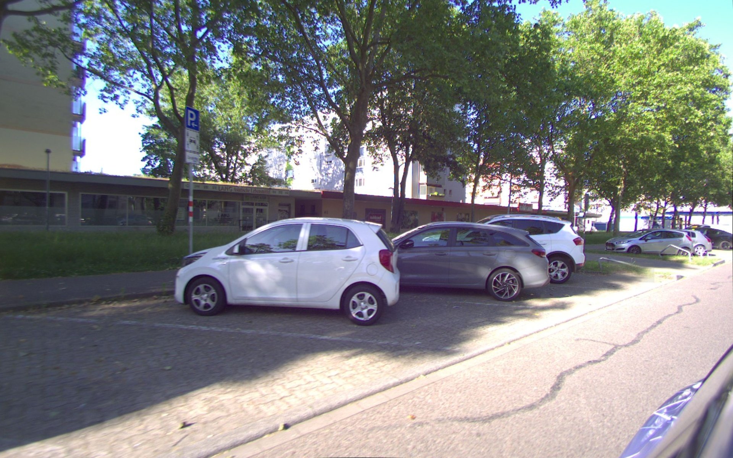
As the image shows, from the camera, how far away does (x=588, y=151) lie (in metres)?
29.5

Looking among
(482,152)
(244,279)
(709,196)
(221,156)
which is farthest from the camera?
(709,196)

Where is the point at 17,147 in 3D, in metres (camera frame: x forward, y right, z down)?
(22.32, -20.28, -4.40)

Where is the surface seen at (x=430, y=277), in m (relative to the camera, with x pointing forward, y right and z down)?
(7.61, 1.38, 1.02)

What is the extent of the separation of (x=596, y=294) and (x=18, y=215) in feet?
89.8

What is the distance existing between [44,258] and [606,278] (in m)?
14.1

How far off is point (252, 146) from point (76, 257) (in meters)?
38.0

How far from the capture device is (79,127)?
29758 mm

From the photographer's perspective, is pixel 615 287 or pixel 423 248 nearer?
pixel 423 248

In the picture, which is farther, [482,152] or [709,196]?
[709,196]

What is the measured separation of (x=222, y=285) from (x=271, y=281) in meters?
0.79

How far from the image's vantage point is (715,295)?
27.7 ft

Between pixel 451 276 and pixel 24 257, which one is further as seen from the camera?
pixel 24 257

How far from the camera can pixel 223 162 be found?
4746cm

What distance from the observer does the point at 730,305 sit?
7.33 m

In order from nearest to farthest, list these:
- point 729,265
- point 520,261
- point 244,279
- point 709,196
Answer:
point 244,279 < point 520,261 < point 729,265 < point 709,196

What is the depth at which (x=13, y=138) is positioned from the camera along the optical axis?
874 inches

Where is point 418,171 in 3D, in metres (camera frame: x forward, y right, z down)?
(47.80, 7.20, -6.44)

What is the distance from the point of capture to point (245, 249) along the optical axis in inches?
221

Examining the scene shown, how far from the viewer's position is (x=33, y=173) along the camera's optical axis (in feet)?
65.2

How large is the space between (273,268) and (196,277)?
1.32m

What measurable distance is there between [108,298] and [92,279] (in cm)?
163

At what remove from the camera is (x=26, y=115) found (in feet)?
74.0
